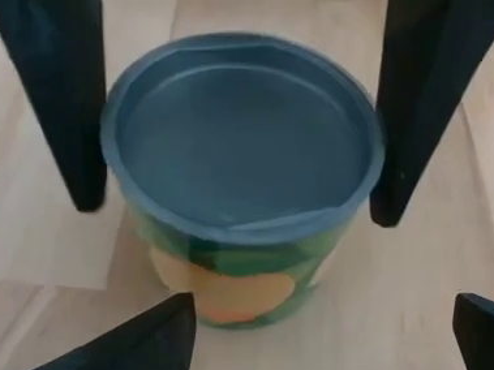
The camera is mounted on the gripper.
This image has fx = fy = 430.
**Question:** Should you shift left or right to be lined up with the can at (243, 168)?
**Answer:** left

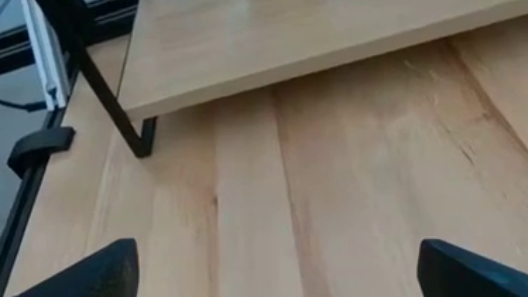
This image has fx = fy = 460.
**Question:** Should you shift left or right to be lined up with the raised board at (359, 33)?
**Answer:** right

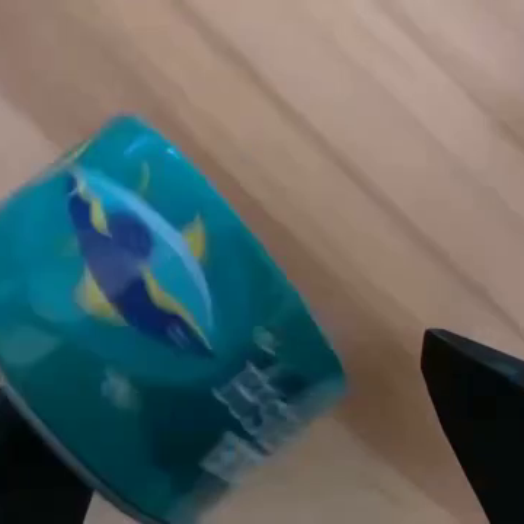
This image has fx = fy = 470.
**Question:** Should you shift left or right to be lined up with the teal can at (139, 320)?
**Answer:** left

